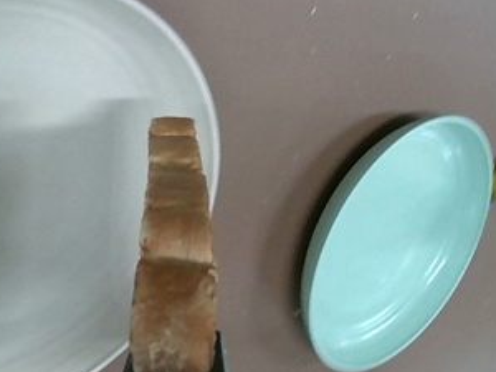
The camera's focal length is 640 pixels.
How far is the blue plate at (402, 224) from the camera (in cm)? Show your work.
Real size ≈ 20.4 cm
Edge pixels: (331, 367), (456, 116)
Size in the image = sqrt((456 - 331)^2 + (367 - 116)^2) = 280 px
Distance = focal length * real size / size in the image = 640 * 20.4 / 280 = 46.6 cm
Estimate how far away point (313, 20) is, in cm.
37.5
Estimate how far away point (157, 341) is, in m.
0.124
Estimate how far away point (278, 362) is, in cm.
46.6
